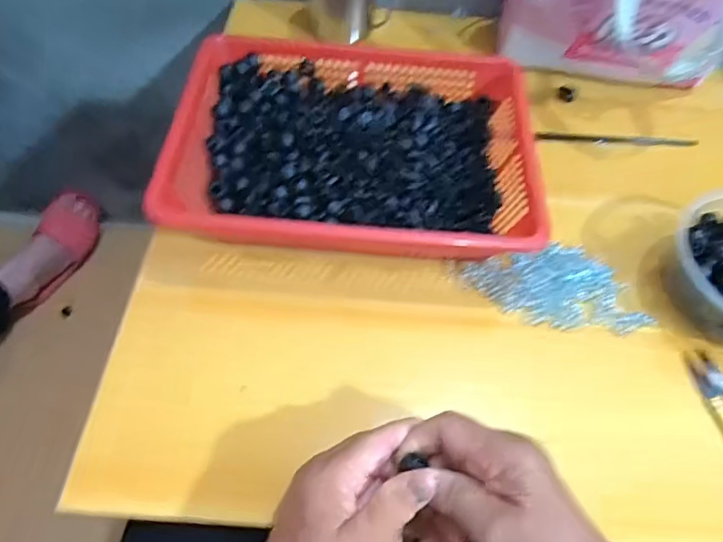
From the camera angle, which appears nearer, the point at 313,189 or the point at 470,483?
the point at 470,483

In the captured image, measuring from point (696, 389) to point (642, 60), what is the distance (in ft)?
1.119

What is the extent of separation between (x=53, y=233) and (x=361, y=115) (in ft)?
2.359

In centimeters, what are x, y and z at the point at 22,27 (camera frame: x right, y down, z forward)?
(-46.8, -33.6, 71.5)

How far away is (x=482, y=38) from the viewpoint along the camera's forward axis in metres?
0.640

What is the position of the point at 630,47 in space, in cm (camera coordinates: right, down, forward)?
(27.3, -22.7, 52.7)

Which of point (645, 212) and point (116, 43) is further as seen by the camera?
point (116, 43)

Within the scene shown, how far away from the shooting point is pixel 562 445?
0.443m

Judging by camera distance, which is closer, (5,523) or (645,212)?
(645,212)

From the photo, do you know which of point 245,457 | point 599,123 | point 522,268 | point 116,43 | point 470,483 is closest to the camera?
point 470,483

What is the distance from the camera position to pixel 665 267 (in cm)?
45.9

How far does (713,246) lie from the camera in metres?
0.405

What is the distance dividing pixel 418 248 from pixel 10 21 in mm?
675

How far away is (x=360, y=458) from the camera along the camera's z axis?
29.9 centimetres

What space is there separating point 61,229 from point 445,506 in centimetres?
91.5

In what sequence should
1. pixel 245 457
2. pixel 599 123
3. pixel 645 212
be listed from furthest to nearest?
pixel 599 123 > pixel 645 212 > pixel 245 457

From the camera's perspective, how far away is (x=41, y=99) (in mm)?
840

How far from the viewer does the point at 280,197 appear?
0.449 metres

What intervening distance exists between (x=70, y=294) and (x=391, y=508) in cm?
87.3

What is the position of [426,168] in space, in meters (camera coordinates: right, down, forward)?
(0.059, -0.092, 0.466)

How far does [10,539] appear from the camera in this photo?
79.2 centimetres

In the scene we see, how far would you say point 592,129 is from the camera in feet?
1.832

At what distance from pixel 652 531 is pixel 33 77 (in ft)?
3.161
